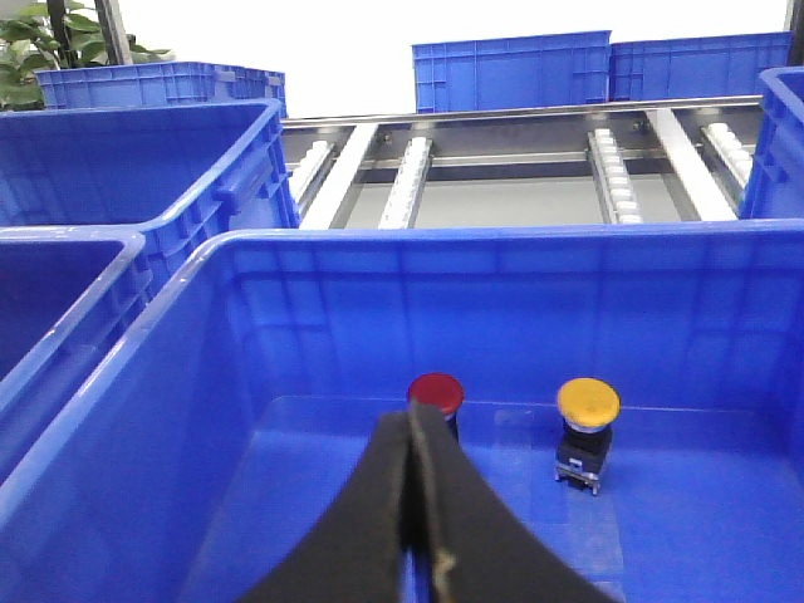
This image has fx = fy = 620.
**is the glossy red round-capped button at (440, 390) left or right of the orange-yellow round-capped button at (587, 401) in this picture?**
left

**What should the robot do to move the glossy red round-capped button at (440, 390) to where the deep blue plastic crate at (540, 69) is? Give the distances along the camera's left/right, up/down and forward/back. Round it.**
right 0.29 m, up 0.56 m and forward 0.96 m

**Does the orange-yellow round-capped button at (587, 401) measure narrower than 0.02 m?**
nope

**depth check: moving the deep blue plastic crate at (540, 69) to the orange-yellow round-capped button at (587, 401), does it go closer to the camera or farther from it?**
closer

**What vertical direction in the picture is the orange-yellow round-capped button at (587, 401) from the deep blue plastic crate at (540, 69), up or down?**
down

